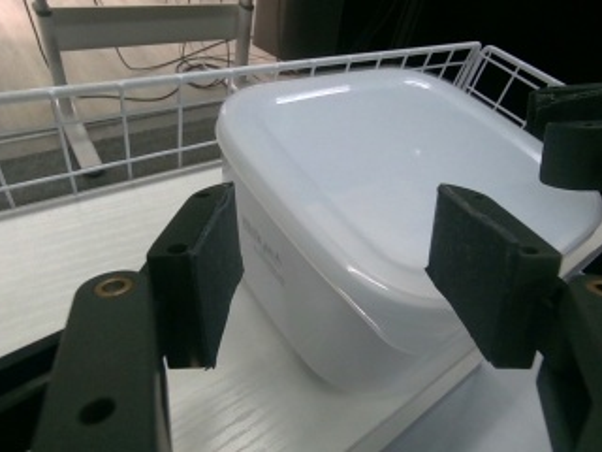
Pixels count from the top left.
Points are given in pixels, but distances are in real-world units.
The distance of the spot at (166, 53) from the spot at (51, 42) is about 0.69 m.
Taking depth into account, the spot at (179, 345) and the spot at (523, 275) are 0.07 m apart.
Of the spot at (523, 275) and the spot at (452, 426), the one nearer the lens is the spot at (523, 275).
The distance between the lens and the spot at (51, 42) is 1.30 m.
The distance between the lens and the spot at (83, 138) is 1.43 m.
Going straight from the spot at (83, 138) to the spot at (452, 426) covers 1.48 m.
